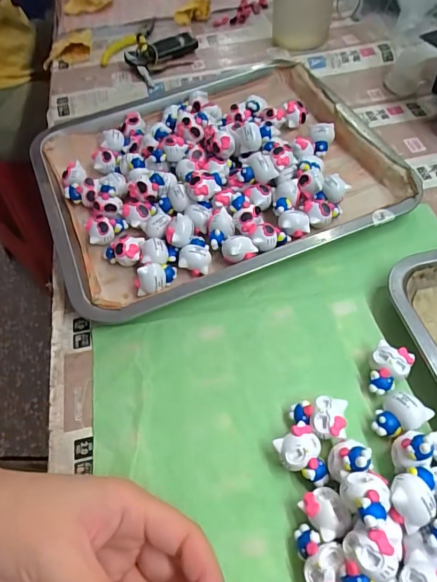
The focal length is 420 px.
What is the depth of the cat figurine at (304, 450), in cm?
25.3
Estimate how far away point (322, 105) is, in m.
0.381
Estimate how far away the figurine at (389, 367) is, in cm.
28.2
